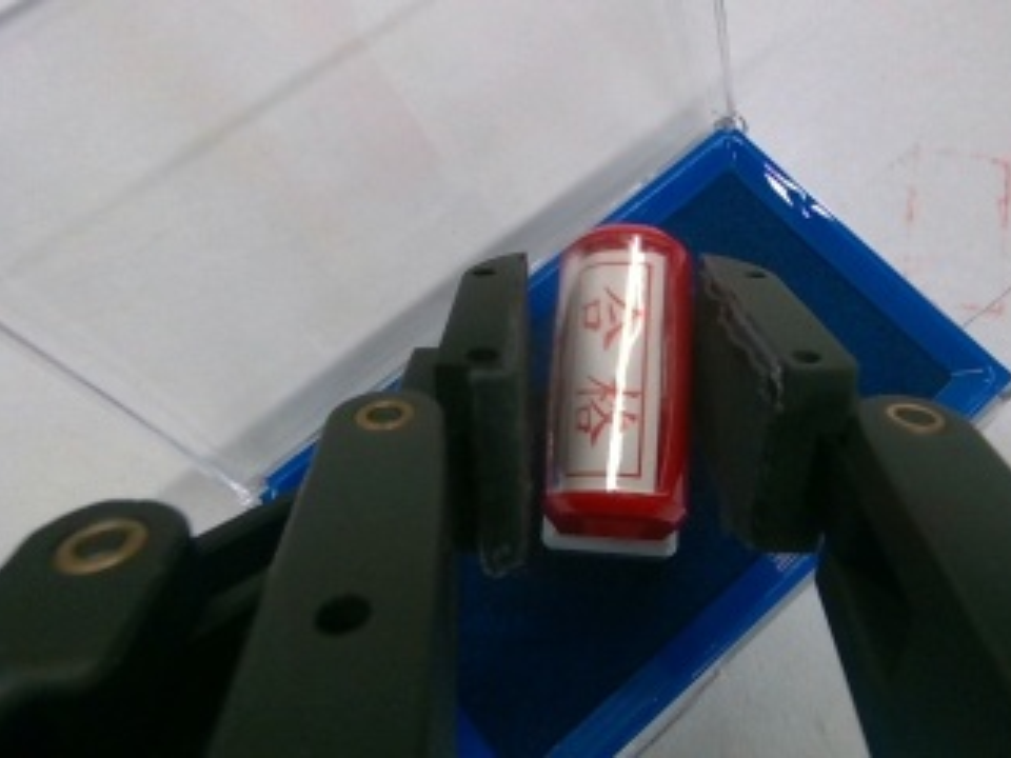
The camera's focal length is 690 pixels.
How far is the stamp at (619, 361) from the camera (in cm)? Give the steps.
Actual size ≈ 4.9 cm
Edges: (611, 552), (626, 224)
Size in pixels = √((626 - 611)² + (552 - 224)²) = 328 px
Depth = focal length · actual size / size in pixels = 690 · 4.9 / 328 = 10.3 cm
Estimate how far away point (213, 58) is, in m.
0.192
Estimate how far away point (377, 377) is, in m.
0.161
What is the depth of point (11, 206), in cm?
17.9
